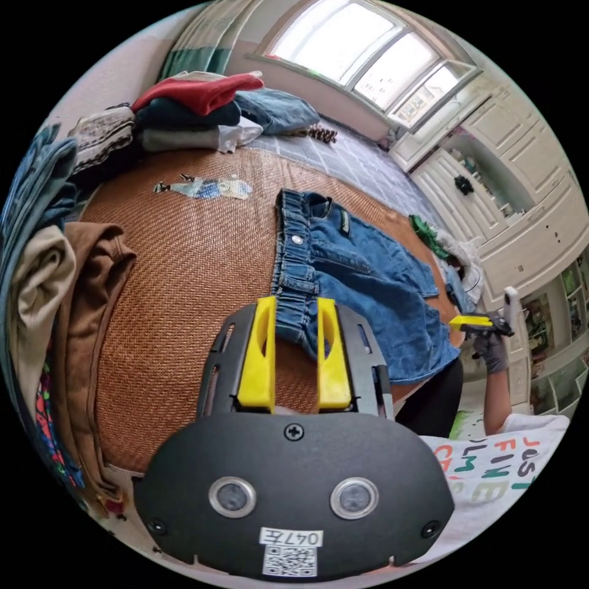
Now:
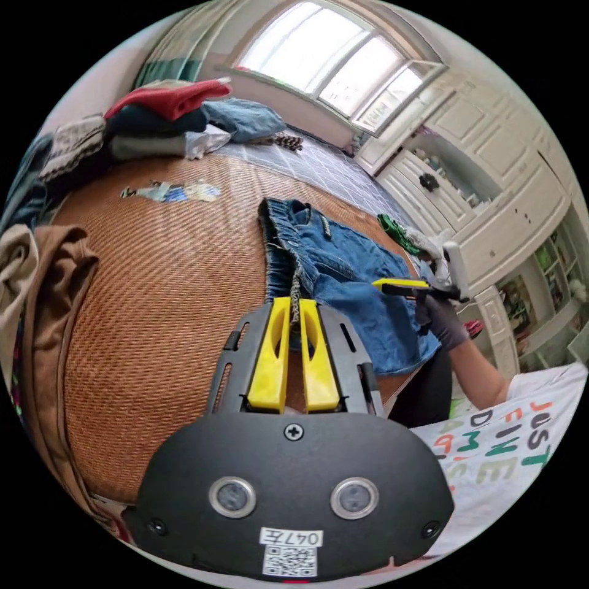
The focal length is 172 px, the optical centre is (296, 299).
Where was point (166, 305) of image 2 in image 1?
[199, 302]
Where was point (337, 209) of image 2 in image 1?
[368, 208]
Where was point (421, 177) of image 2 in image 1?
[456, 178]
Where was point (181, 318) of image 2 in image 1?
[213, 313]
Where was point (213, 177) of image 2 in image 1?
[246, 172]
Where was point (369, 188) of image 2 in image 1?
[403, 185]
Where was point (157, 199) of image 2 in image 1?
[191, 196]
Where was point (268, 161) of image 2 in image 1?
[301, 155]
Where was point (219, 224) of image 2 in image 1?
[251, 224]
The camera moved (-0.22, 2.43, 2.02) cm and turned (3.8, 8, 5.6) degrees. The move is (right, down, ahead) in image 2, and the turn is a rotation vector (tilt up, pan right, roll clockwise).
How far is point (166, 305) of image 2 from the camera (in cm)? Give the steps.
Match in image 1: (199, 302)
Lens distortion: too large to triangulate
Depth by eye ≈ 17.8 cm
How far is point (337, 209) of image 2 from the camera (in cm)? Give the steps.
Match in image 1: (368, 208)
Lens distortion: too large to triangulate
Depth by eye ≈ 68.9 cm
